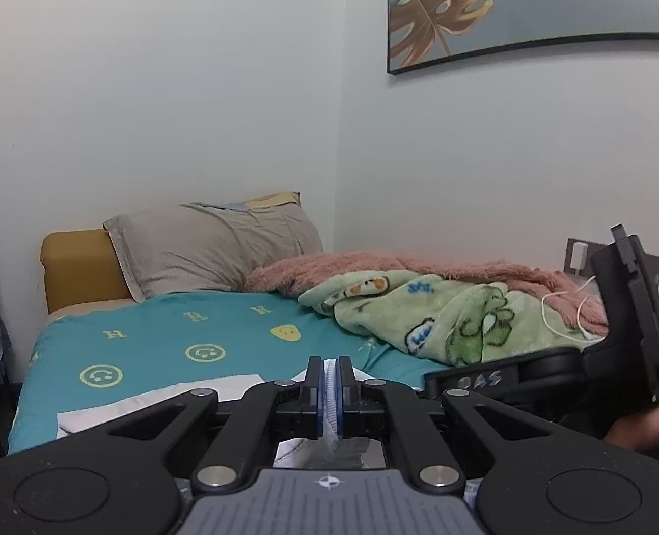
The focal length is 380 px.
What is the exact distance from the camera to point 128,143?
1068 millimetres

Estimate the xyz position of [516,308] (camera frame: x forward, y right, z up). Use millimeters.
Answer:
(637, 344, -75)

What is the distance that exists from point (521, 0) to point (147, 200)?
1.309 metres

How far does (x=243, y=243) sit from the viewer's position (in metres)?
1.130

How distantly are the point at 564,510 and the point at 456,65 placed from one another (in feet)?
4.034

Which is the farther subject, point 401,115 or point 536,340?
point 401,115

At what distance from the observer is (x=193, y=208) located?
1.107 metres

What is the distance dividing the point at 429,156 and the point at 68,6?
1.358 meters

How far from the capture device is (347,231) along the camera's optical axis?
153.0cm

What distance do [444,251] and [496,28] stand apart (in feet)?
2.330

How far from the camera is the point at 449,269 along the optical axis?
0.871 m

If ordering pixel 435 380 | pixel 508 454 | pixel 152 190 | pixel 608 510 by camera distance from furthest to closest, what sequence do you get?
1. pixel 152 190
2. pixel 435 380
3. pixel 508 454
4. pixel 608 510

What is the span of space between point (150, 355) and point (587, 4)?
129.1 centimetres

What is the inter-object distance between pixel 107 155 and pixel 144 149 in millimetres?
129

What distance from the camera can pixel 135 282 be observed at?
0.944 metres

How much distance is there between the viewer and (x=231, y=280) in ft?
3.542

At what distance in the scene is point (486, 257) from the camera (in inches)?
39.96

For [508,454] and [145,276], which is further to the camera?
[145,276]

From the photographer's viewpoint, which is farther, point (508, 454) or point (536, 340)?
point (536, 340)

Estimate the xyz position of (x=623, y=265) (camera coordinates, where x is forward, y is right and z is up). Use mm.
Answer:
(139, 138, 1)

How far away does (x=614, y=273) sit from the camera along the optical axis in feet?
0.472

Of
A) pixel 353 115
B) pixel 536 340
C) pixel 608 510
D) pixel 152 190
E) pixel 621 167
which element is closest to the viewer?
pixel 608 510

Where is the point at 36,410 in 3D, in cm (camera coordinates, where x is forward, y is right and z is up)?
(40.7, -43.6, -20.9)
